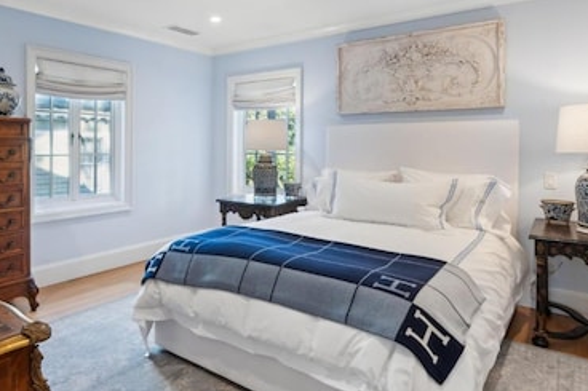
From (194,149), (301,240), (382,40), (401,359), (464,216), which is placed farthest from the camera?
(194,149)

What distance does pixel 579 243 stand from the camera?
2.65 m

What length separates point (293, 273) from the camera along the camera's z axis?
6.64 feet

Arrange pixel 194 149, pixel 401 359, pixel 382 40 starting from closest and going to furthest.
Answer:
pixel 401 359 → pixel 382 40 → pixel 194 149

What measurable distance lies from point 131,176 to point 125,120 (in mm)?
576

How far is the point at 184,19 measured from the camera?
151 inches

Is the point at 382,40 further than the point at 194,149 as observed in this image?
No

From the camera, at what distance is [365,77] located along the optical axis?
393 cm

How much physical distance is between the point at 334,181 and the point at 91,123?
243 centimetres

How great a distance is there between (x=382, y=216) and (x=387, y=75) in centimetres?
140

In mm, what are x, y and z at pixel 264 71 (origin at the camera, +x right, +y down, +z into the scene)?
(-341, -1387, 4620)

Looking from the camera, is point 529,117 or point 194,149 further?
point 194,149

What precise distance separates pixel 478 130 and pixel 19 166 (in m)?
3.49

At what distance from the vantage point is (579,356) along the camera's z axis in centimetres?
278

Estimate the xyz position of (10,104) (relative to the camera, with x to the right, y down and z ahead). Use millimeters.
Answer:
(-2064, -665, 2894)

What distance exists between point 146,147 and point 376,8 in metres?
2.64

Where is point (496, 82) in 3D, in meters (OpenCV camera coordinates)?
(1.53, -0.89, 3.40)

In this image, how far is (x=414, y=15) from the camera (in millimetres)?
3675

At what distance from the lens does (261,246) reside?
2.33 m

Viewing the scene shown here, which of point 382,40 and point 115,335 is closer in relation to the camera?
point 115,335

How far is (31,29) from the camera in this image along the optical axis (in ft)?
10.9

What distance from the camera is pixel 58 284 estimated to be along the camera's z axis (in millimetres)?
3698

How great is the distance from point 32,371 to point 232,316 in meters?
1.03
